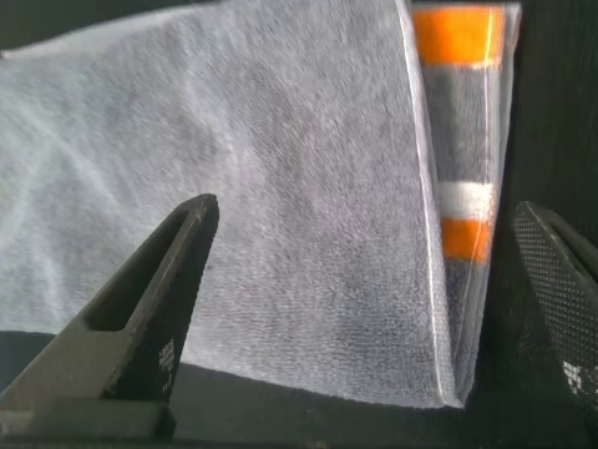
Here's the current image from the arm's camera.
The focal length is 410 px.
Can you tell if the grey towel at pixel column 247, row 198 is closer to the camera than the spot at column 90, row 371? Nope
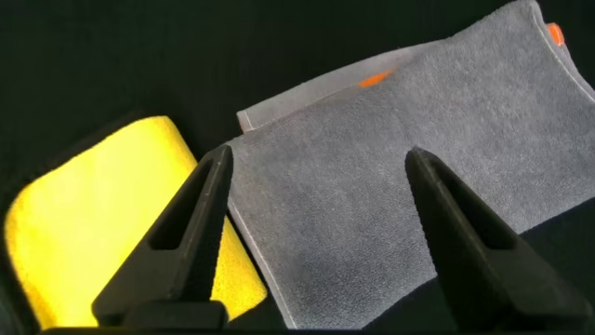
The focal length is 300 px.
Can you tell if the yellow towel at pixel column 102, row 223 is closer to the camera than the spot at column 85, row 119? Yep
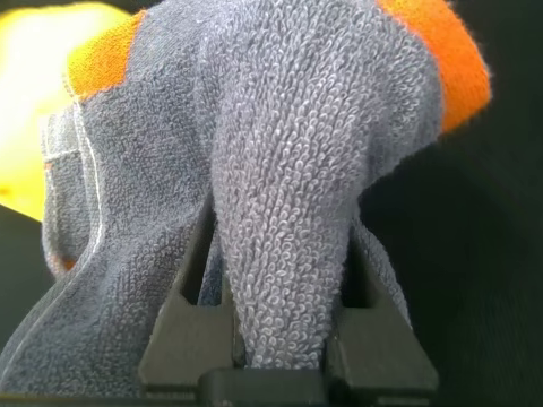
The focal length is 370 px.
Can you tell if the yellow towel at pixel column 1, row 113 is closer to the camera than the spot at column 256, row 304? Nope
